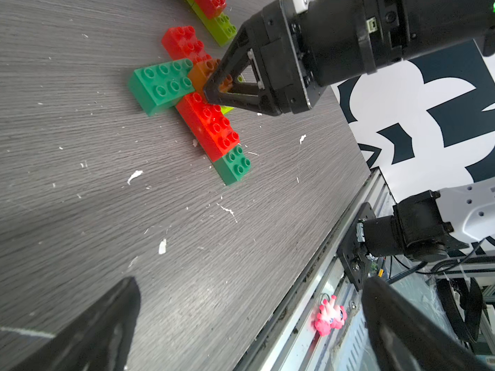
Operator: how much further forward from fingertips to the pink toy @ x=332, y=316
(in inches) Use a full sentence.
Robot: Along the gripper's pointing direction, the pink toy @ x=332, y=316 lies ahead of the fingertips by 4.6 inches.
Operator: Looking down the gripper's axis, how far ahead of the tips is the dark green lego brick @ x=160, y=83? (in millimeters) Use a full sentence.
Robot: The dark green lego brick @ x=160, y=83 lies ahead of the gripper tips, along the gripper axis, by 157 millimeters.
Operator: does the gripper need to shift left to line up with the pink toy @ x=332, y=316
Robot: No.
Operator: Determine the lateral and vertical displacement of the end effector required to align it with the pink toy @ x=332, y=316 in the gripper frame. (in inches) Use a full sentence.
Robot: In the end effector's frame, pointing the fingers straight at the pink toy @ x=332, y=316 calls for a shift of 4.3 inches to the right and 8.3 inches down.
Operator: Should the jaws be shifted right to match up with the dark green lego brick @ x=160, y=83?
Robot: No.
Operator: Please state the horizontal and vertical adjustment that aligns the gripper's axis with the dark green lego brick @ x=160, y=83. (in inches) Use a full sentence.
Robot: In the end effector's frame, pointing the fingers straight at the dark green lego brick @ x=160, y=83 calls for a shift of 3.1 inches to the left and 1.9 inches up.
